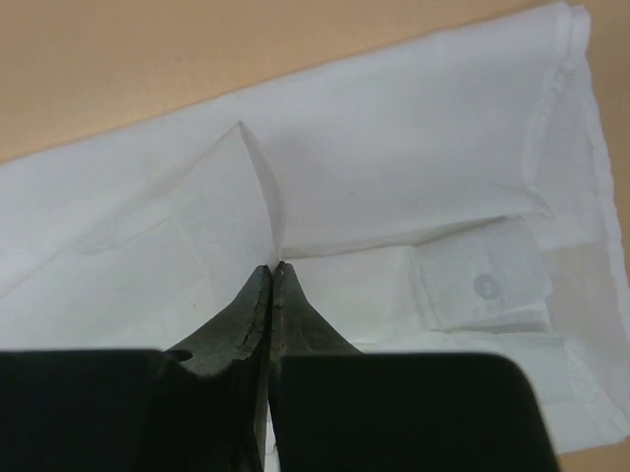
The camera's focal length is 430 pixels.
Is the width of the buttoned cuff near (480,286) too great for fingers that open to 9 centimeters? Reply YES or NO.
NO
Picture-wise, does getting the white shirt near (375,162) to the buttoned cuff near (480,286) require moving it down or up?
down
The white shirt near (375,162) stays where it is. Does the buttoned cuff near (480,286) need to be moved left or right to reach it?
left
